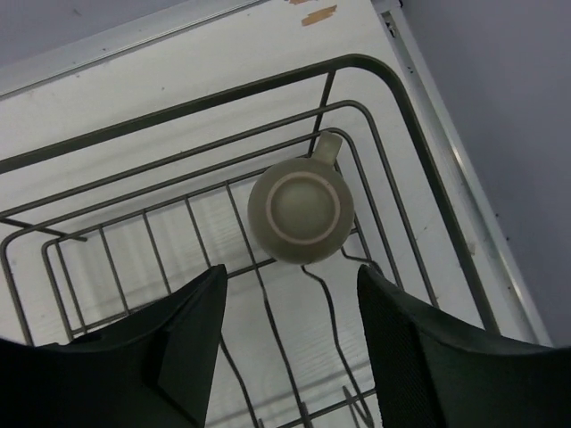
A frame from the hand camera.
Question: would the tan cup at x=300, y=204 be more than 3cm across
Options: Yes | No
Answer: Yes

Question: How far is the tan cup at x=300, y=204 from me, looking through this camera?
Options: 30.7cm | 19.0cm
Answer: 19.0cm

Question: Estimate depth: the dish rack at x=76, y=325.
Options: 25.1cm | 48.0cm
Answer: 25.1cm

